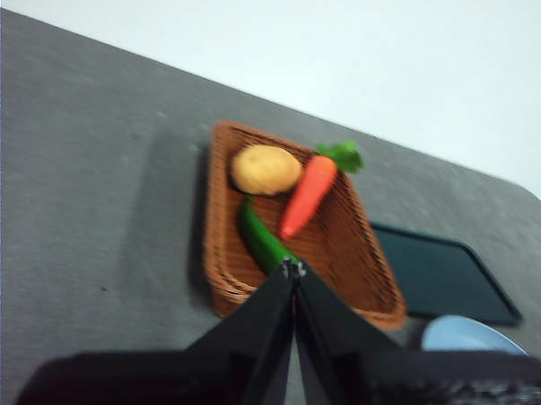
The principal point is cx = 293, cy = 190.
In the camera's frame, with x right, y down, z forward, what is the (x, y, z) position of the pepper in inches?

-1.3, 1.8, 16.2

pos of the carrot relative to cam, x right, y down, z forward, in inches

0.7, 0.3, 19.0

